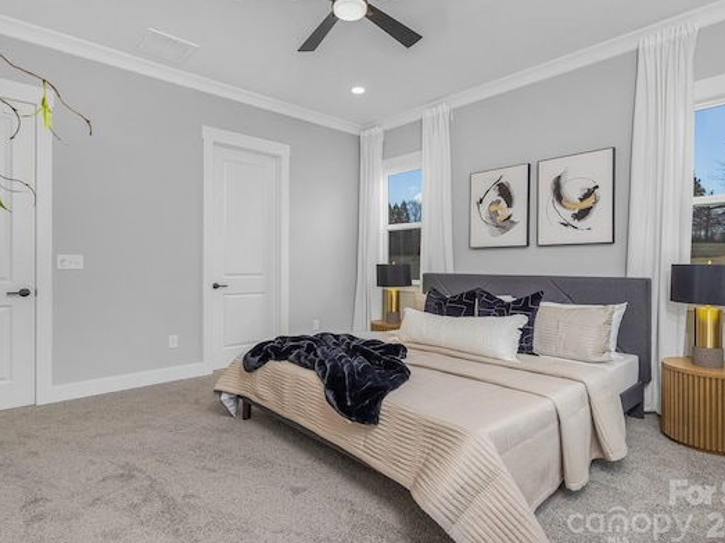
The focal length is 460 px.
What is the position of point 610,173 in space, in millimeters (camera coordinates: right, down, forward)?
(1913, -754, 3546)

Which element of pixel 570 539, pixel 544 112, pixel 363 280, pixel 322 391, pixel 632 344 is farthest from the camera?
pixel 363 280

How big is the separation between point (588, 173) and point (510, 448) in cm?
261

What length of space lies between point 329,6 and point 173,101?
1809mm

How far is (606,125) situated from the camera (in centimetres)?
360

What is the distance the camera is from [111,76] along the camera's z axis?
3813 mm

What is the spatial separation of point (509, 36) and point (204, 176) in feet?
9.43

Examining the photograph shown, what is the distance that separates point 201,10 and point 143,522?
3.09 m

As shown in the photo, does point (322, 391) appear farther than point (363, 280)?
No

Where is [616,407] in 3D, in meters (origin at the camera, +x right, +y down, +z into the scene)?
(1.41, 0.76, 2.58)

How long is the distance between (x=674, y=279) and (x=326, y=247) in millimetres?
3435

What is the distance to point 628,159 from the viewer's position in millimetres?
3477

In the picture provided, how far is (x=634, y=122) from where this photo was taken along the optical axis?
341 cm

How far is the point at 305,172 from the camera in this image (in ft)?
16.9

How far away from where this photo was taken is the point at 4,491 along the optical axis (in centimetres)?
232

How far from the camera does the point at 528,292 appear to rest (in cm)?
385

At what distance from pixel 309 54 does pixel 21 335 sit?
3077mm

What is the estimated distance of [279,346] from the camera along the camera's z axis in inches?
120

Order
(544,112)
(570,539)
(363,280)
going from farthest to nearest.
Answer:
(363,280), (544,112), (570,539)

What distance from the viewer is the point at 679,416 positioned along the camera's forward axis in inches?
111

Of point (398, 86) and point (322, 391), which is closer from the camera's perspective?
point (322, 391)

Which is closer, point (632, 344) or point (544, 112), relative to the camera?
point (632, 344)

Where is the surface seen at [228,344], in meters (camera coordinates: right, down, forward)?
(-1.35, 0.73, 4.69)
